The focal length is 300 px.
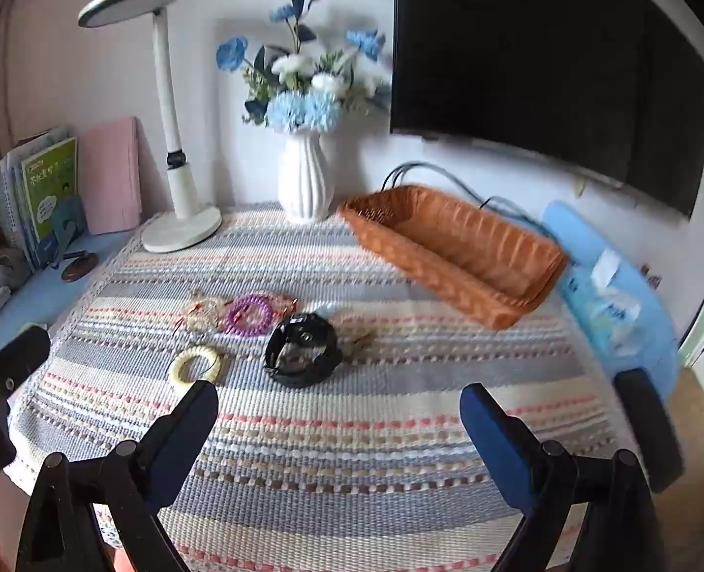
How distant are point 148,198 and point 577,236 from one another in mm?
877

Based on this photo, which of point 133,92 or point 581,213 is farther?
point 581,213

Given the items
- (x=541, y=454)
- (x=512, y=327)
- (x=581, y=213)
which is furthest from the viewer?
(x=581, y=213)

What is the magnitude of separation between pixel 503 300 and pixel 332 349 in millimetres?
162

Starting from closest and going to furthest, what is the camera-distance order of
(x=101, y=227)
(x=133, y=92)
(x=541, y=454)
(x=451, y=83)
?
(x=541, y=454) → (x=451, y=83) → (x=133, y=92) → (x=101, y=227)

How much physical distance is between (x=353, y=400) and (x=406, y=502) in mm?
100

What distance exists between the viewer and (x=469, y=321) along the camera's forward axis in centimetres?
32.5

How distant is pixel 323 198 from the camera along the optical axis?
47.6 cm

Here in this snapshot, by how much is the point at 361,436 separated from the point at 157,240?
0.454 m

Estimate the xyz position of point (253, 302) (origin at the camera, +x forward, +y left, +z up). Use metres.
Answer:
(0.332, 0.112, -0.019)

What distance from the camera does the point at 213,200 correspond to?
0.574 meters

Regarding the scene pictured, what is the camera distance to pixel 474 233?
0.435m

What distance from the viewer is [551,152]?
40.9 centimetres

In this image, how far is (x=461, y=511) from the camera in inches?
6.50

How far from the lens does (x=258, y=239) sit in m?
0.460

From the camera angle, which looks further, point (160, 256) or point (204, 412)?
point (160, 256)

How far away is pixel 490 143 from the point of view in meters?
0.411

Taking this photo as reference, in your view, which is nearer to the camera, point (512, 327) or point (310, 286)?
point (512, 327)

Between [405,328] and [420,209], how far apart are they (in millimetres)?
255

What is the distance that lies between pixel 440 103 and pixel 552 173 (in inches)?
13.49

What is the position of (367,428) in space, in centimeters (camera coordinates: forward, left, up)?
(22.6, -1.3, -11.4)

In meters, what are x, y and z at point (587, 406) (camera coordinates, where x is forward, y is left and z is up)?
(0.225, -0.247, -0.120)

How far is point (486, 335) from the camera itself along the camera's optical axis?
30.9 centimetres
